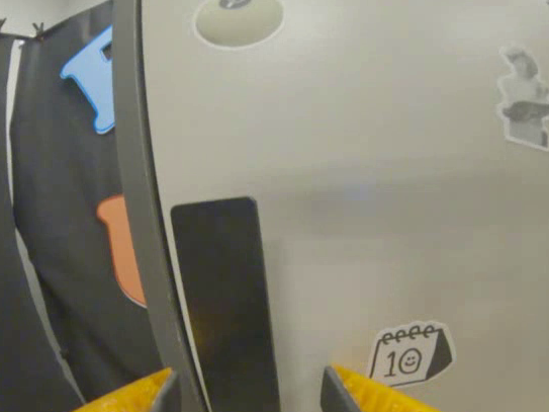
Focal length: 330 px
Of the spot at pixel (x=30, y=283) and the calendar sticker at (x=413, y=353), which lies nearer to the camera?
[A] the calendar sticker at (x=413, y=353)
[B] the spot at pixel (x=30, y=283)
[A] the calendar sticker at (x=413, y=353)
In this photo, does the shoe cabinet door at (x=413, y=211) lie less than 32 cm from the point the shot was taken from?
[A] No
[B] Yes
[B] Yes
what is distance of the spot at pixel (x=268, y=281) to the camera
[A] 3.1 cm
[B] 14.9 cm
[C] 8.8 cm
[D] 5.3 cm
[B] 14.9 cm
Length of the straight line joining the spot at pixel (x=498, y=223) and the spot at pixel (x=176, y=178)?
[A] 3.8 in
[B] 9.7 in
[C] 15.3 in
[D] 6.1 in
[D] 6.1 in
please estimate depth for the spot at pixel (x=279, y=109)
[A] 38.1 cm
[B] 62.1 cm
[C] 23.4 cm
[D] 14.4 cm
[D] 14.4 cm
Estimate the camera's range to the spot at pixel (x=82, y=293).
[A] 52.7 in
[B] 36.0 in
[B] 36.0 in
